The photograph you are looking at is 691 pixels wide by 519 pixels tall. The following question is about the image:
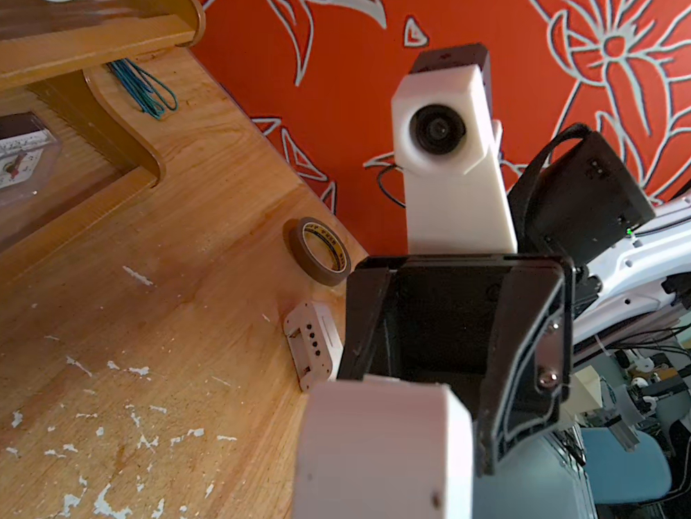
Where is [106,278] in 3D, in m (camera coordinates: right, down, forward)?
(-0.202, 0.017, 0.409)

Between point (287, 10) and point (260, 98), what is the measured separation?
13.5cm

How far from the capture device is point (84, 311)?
375 millimetres

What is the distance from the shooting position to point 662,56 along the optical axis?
2.146 feet

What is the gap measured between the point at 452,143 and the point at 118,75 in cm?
50.2

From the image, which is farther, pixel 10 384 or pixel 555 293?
pixel 10 384

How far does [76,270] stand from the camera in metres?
0.394

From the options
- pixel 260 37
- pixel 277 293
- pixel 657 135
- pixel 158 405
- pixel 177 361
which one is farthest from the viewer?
pixel 260 37

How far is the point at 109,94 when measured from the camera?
54.9 centimetres

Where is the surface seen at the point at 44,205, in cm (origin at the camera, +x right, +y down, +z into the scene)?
(-24.5, -3.9, 40.1)

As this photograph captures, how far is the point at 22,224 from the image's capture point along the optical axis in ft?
1.240

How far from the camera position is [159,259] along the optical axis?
46.3 centimetres

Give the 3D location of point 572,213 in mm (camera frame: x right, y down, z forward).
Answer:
(134, -24, 271)

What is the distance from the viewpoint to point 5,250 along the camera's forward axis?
0.339 meters

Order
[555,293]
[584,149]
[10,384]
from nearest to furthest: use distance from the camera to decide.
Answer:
[555,293] → [584,149] → [10,384]

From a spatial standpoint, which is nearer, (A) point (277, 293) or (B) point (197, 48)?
(A) point (277, 293)

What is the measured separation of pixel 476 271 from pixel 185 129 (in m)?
0.510

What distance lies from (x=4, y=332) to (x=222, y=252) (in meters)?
0.232

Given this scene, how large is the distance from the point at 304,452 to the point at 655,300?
0.491 m

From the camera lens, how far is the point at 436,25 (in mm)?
723

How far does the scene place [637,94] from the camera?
677 millimetres

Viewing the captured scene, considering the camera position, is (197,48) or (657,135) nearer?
(657,135)

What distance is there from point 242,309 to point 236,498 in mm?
188
